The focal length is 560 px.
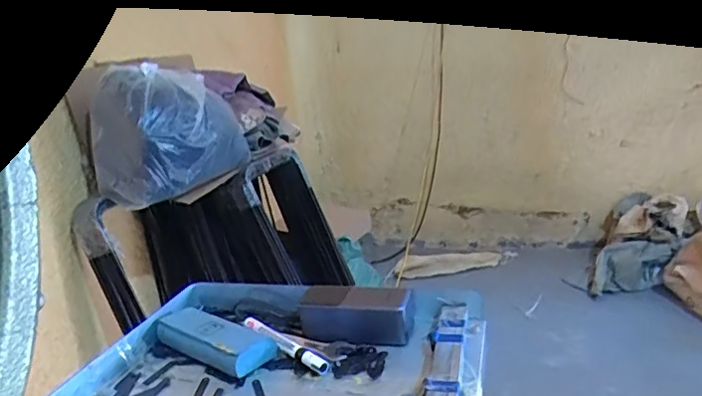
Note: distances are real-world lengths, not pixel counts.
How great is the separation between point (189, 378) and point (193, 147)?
852mm

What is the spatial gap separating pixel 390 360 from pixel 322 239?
4.033ft

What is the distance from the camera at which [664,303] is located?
2.114 meters

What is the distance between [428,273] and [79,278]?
150.4cm

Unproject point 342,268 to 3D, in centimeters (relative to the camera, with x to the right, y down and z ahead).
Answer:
(-2.8, 23.4, 186.9)

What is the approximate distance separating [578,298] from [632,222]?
508 millimetres

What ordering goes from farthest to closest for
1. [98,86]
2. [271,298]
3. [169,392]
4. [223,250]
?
1. [223,250]
2. [98,86]
3. [271,298]
4. [169,392]

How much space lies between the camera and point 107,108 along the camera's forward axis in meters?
1.343

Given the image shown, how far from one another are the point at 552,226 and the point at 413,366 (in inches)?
87.89

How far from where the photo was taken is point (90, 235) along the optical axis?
1.392 metres

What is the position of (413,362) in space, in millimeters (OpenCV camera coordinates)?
(67, 179, 607)

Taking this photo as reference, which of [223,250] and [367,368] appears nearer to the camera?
[367,368]

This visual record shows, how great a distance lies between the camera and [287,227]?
194.4 cm

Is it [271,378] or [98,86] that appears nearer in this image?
[271,378]

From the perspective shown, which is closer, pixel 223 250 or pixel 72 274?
pixel 72 274

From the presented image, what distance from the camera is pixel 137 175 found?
1336 millimetres

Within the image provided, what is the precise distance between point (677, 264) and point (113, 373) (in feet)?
7.138

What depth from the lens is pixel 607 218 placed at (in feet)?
8.510

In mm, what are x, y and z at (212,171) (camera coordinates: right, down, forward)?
(-360, -68, 1452)

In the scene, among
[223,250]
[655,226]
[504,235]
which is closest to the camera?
[223,250]

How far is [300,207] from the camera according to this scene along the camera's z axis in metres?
1.843

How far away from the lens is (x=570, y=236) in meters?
2.605

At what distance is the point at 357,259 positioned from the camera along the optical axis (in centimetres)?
208.6
